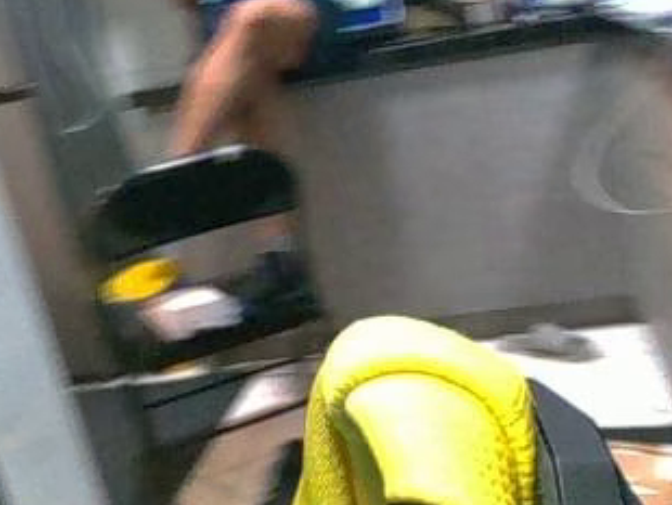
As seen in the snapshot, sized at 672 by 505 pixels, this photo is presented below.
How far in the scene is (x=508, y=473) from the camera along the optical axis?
0.265ft

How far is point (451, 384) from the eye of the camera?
8.7cm

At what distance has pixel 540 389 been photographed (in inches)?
3.76

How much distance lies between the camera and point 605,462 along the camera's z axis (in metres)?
0.082

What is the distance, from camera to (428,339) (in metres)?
0.089

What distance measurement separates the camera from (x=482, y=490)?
7.6 cm

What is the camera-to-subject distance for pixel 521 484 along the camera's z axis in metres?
0.081

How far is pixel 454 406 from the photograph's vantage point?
8.3cm
